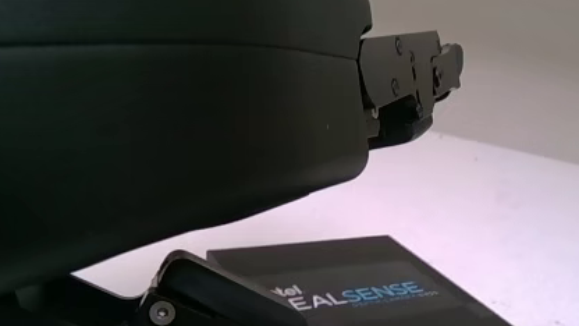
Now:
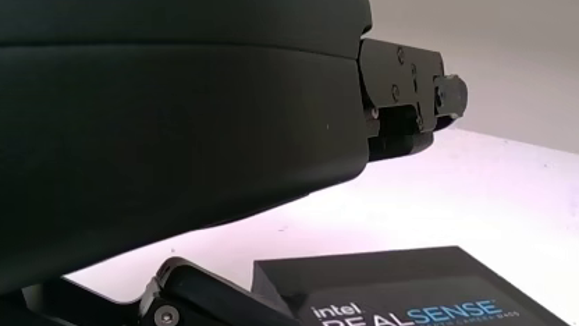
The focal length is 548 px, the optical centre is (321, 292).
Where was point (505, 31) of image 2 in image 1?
[439, 33]
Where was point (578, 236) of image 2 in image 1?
[500, 224]
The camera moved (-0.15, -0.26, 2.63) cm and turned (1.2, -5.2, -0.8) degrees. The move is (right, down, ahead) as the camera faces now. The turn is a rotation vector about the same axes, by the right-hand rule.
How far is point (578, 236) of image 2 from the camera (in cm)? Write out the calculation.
In image 1: (500, 224)
Lens distortion: small
With the camera's turn undone = (500, 224) rotated by (-1.2, 5.2, 0.8) degrees = (557, 236)
Disparity in x = 557 − 578 = -21 px
Pixels from centre = 557 − 321 = 236 px
Depth = (focal length × move right − pixels from centre × move ahead) ÷ disparity = (548 × (-0.15) − 236 × 2.63) ÷ (-21) = (-82.2 − 620.68) ÷ (-21) = -702.88 ÷ (-21) = 33.5 cm
